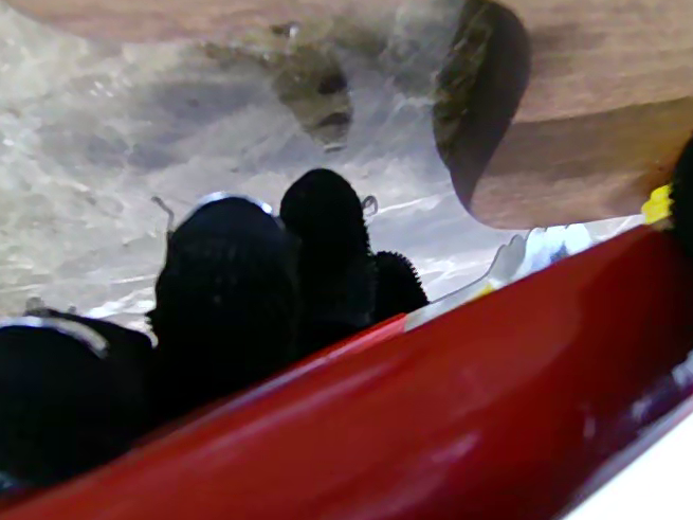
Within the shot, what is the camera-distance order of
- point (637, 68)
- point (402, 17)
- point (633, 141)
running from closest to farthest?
point (402, 17) < point (637, 68) < point (633, 141)

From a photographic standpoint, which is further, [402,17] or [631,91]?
[631,91]

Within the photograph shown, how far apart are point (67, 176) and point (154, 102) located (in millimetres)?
28

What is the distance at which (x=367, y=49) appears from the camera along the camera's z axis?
0.118 meters

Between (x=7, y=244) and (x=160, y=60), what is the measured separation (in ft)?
0.220

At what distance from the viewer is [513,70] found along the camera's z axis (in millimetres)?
124

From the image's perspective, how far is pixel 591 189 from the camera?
0.190 m

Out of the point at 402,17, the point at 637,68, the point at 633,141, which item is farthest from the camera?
the point at 633,141

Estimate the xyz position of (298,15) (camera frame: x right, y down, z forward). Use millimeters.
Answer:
(-7, -35, 86)

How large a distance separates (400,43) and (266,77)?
0.092 feet

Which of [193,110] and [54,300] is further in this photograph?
[54,300]

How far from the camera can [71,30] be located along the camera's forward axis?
0.252ft

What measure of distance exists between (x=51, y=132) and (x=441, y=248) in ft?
0.488

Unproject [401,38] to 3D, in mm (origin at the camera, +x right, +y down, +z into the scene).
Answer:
(11, -44, 118)

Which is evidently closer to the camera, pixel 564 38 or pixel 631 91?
pixel 564 38

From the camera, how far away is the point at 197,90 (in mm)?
113

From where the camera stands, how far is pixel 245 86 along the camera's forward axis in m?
0.117

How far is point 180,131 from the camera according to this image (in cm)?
12.2

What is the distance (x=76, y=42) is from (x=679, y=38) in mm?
121

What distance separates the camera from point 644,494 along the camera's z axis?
1.579 ft

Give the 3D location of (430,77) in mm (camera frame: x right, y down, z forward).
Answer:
(18, -40, 132)

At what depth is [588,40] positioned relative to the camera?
11.9cm
